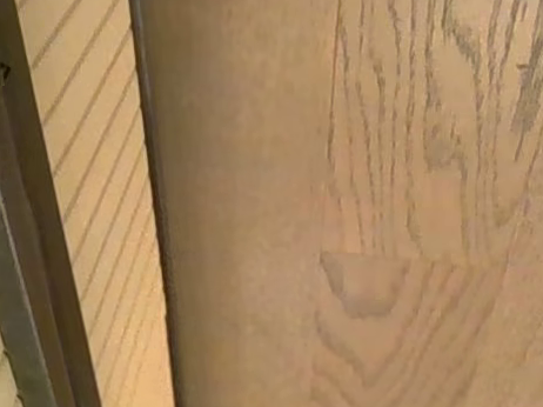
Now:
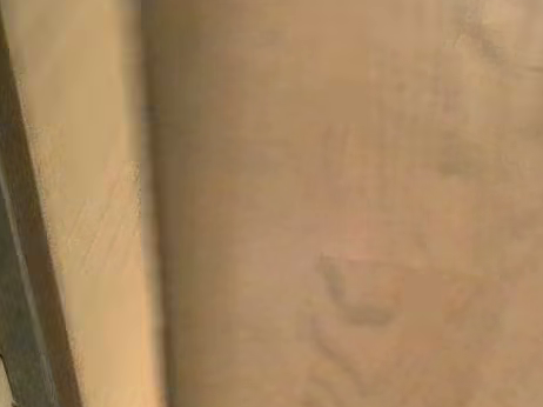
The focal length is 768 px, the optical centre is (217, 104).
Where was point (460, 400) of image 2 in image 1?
[459, 388]
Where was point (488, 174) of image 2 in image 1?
[471, 165]
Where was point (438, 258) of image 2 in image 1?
[430, 248]
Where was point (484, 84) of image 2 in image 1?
[462, 78]
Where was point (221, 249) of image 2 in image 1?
[223, 247]
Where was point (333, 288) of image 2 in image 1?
[331, 281]
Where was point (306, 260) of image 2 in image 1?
[304, 255]
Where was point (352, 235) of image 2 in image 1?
[346, 229]
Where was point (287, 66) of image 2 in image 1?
[277, 68]
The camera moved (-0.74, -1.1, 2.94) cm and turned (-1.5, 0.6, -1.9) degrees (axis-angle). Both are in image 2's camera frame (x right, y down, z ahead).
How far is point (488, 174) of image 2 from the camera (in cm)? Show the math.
Same point in image 1: (471, 165)
Lens distortion: small
With the camera's turn undone = (471, 165) rotated by (1.5, -0.6, 1.9) degrees = (460, 153)
Disparity in x = 460 - 488 = -28 px
Pixels from centre = 460 - 217 = 243 px
Depth = (focal length * move right - pixels from centre * move ahead) / disparity = (768 * (-0.74) - 243 * 2.94) / (-28) = (-568.32 - 714.42) / (-28) = -1282.74 / (-28) = 45.8 cm
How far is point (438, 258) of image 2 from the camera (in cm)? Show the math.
Same point in image 1: (430, 248)
Lens distortion: small
With the camera's turn undone = (430, 248) rotated by (1.5, -0.6, 1.9) degrees = (416, 234)
Disparity in y = 234 - 258 = -24 px
Pixels from centre = 234 - 104 = 130 px
Depth = (focal length * move down - pixels from centre * move ahead) / disparity = (768 * (-1.1) - 130 * 2.94) / (-24) = (-844.8 - 382.2) / (-24) = -1227 / (-24) = 51.1 cm
